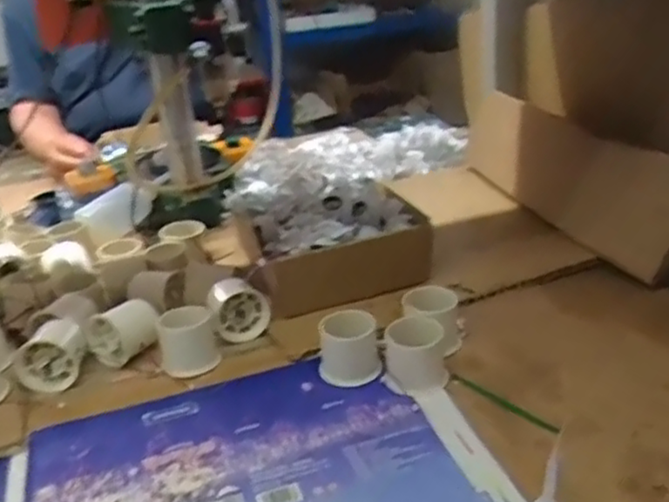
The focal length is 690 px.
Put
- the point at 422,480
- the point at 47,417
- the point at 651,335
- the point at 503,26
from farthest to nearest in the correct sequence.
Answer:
the point at 503,26, the point at 651,335, the point at 47,417, the point at 422,480

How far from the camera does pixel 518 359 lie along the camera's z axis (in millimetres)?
641

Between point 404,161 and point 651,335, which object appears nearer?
point 651,335

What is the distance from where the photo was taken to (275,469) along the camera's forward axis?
1.788 ft

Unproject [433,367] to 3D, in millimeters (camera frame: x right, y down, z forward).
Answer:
(90, 106, 632)

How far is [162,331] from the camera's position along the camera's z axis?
0.662 meters

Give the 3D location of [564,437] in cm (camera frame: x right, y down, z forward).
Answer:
(18.7, 15.2, 56.4)

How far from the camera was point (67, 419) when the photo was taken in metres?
0.621

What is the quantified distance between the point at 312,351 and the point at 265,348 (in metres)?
0.052

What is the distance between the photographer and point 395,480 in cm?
53.4

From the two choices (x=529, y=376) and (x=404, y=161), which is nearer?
(x=529, y=376)

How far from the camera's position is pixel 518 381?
0.620m

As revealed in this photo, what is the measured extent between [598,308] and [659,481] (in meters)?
0.219

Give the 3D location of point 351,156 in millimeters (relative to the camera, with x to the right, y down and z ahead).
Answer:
(28, -157, 1152)

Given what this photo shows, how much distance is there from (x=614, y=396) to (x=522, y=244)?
23.8 cm

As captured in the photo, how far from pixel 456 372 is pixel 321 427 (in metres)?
0.134

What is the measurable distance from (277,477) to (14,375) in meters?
0.291

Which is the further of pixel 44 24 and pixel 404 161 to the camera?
pixel 404 161

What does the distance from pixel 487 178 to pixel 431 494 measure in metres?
0.595

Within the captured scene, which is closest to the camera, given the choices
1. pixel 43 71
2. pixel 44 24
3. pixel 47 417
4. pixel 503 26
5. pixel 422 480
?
pixel 422 480

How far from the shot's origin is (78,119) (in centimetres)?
146.1

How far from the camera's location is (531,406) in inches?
23.53

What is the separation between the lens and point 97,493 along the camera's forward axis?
1.764ft
